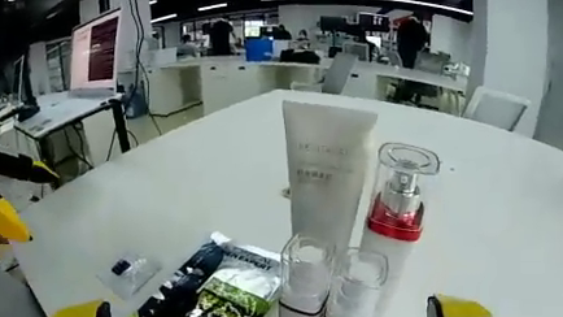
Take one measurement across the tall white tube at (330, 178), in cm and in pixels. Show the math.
Real span ≈ 5.2 cm
Opposite edges: (288, 171), (365, 184)
Span in the image = √((365 − 288)² + (184 − 171)²) = 78 px
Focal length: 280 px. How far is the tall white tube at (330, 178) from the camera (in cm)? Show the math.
Depth = focal length × real span / span in the image = 280 × 5.2 / 78 = 18.7 cm
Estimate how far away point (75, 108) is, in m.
0.567
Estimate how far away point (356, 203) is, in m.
0.178
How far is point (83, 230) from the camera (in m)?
0.354
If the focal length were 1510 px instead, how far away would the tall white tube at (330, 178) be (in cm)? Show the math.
Depth = focal length × real span / span in the image = 1510 × 5.2 / 78 = 100.7 cm
